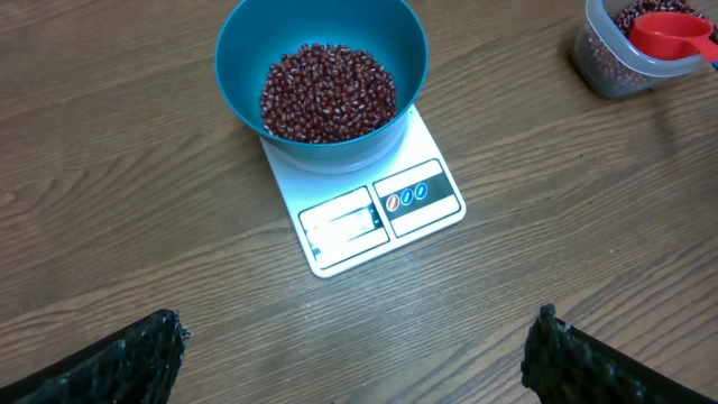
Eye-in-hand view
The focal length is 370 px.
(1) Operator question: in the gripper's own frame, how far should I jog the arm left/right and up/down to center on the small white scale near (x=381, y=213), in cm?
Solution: 2 cm right / 8 cm down
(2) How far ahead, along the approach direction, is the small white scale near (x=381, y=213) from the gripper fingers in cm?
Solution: 22 cm
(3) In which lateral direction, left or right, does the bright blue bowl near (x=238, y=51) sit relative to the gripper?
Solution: Left
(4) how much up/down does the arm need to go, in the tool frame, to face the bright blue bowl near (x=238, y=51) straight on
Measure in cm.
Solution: 5 cm up
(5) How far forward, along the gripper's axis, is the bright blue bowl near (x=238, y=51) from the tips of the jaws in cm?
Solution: 26 cm
